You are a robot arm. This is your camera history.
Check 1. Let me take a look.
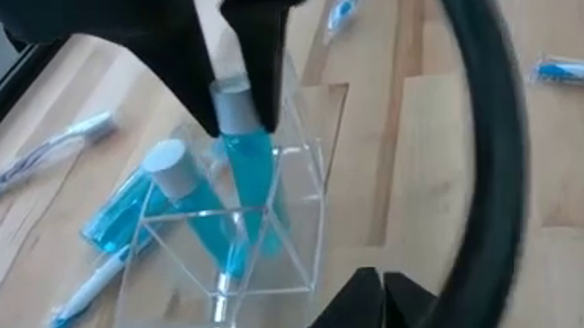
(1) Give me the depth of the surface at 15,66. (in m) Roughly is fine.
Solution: 0.56 metres or so.
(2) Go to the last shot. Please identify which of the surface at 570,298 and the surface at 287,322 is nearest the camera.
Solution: Looks like the surface at 570,298.
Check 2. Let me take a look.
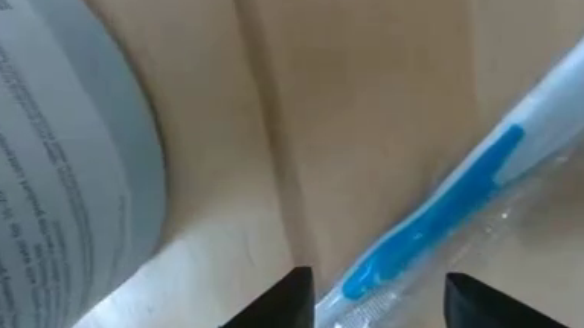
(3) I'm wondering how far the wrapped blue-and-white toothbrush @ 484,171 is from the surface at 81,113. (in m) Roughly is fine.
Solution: My estimate is 0.08 metres.
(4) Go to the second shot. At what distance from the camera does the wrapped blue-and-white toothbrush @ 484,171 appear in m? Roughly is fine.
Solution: Estimated at 0.09 metres.
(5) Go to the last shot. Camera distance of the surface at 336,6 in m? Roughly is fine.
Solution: Approximately 0.09 metres.
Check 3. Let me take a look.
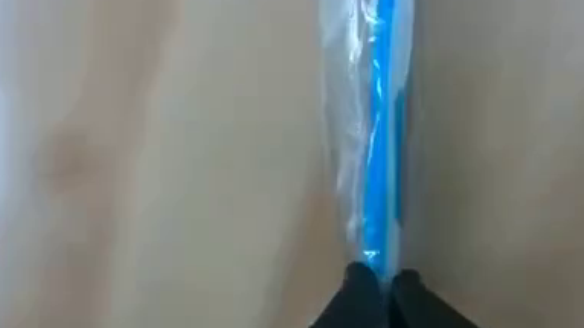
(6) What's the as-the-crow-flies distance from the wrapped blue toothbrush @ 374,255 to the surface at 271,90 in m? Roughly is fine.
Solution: Close to 0.04 metres.
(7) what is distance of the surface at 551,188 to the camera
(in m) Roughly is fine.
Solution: The surface at 551,188 sits about 0.10 metres away.
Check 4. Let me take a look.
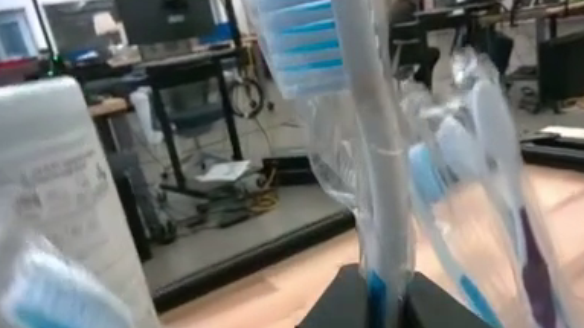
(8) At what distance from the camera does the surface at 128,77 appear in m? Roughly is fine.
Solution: I'd estimate 3.50 metres.
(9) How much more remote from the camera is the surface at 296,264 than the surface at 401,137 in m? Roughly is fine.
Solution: The surface at 296,264 is farther by 0.40 metres.
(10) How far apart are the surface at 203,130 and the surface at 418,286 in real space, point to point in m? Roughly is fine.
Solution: 3.77 metres
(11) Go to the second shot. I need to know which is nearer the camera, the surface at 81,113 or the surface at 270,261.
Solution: The surface at 81,113 sits closer.
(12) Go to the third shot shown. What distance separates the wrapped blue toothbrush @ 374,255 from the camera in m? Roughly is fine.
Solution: 0.10 metres or so.
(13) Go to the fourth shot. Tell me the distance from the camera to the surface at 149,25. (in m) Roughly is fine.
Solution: The depth is 3.16 metres.
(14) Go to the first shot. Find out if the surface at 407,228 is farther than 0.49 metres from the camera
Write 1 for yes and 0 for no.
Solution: 0
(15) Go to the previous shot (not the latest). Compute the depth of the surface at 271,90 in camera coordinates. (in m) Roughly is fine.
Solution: 0.11 metres from the camera.
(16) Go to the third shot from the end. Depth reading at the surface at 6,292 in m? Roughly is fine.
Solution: The camera is 0.09 metres from the surface at 6,292.
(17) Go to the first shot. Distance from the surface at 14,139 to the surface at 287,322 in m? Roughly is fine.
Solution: Best guess: 0.36 metres.
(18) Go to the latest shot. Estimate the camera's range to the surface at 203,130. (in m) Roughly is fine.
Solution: Roughly 3.80 metres from the viewpoint.
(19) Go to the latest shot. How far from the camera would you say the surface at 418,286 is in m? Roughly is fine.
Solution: Around 0.09 metres.
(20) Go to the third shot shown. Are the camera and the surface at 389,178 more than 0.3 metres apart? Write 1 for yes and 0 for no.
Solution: 0
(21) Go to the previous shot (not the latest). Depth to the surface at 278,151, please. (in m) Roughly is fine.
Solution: Approximately 0.11 metres.
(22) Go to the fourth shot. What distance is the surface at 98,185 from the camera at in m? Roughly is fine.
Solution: It's 0.32 metres away.
